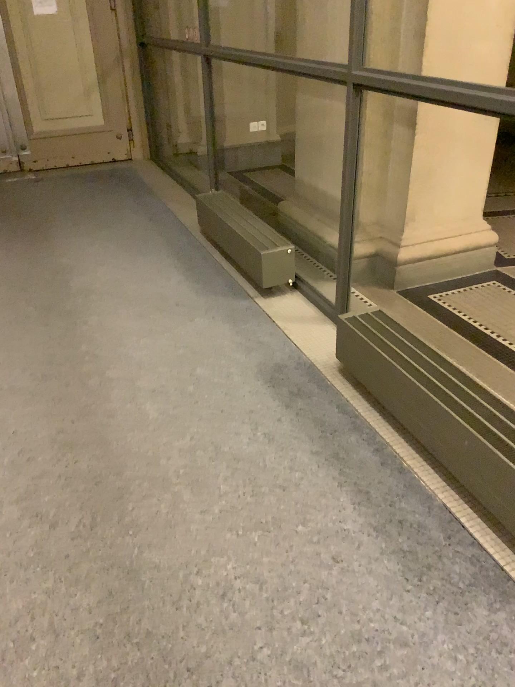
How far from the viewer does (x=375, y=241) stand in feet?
11.0

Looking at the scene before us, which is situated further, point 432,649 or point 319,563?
point 319,563

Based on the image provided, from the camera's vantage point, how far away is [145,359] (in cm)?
265

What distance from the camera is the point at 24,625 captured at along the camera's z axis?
1514 millimetres

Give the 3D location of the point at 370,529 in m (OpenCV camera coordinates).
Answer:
(0.35, 0.59, 1.75)

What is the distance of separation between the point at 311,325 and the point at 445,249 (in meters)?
1.02

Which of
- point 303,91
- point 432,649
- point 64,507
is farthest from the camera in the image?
point 303,91

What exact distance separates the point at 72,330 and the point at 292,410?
131 centimetres

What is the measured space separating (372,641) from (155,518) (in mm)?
748

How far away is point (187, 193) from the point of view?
193 inches

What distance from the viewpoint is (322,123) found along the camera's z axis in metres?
3.22

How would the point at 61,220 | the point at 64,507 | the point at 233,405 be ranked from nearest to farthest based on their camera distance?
the point at 64,507
the point at 233,405
the point at 61,220

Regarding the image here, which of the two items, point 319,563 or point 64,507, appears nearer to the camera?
point 319,563

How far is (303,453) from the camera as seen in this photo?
2062mm

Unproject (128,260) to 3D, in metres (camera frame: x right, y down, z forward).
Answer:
(-0.84, -0.50, 3.72)

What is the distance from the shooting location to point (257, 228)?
3357 millimetres

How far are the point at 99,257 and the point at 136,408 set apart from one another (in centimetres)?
175

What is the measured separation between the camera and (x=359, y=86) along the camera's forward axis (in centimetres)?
225

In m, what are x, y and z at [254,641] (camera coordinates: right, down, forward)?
(0.00, 0.78, 1.45)

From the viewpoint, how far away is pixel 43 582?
162cm

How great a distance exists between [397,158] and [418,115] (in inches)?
11.0

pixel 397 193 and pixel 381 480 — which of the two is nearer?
pixel 381 480

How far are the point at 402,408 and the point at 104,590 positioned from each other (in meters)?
1.17
